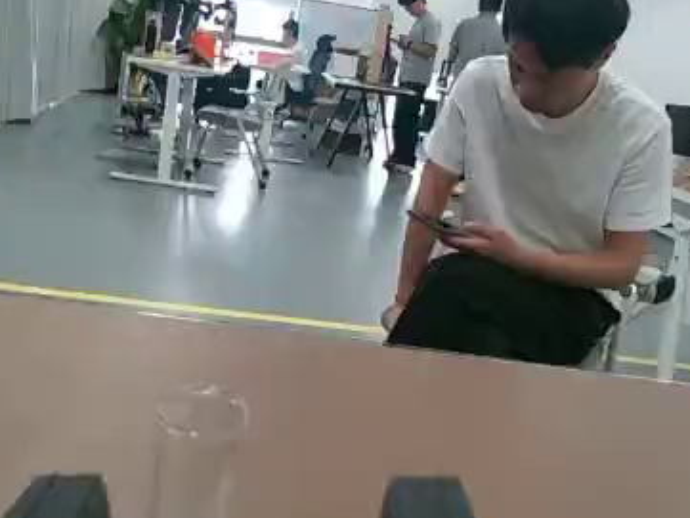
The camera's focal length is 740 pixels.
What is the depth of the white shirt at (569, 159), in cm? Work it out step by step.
Actual span ≈ 46.4 cm
Edges: (429, 139), (671, 175)
Span in the image = √((671 − 429)² + (175 − 139)²) = 245 px
Distance from the camera = focal length × actual span / span in the image = 740 × 46.4 / 245 = 140.1 cm
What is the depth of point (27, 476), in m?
0.405
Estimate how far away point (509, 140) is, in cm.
142.7
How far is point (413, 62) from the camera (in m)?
5.739
